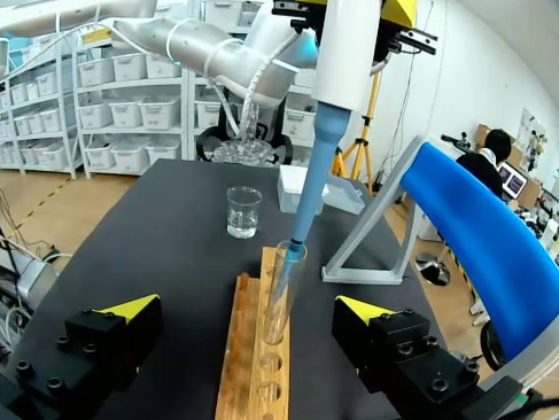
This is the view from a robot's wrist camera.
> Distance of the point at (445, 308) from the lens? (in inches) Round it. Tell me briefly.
That's 52 in.
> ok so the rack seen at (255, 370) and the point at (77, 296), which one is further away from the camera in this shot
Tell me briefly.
The point at (77, 296) is deeper.
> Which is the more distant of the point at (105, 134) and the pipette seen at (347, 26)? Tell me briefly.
Looks like the point at (105, 134).
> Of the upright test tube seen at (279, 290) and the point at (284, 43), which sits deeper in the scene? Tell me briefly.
Probably the point at (284, 43).
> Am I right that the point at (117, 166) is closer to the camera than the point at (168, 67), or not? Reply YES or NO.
NO
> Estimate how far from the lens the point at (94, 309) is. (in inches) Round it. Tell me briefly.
I'd say 10 in.
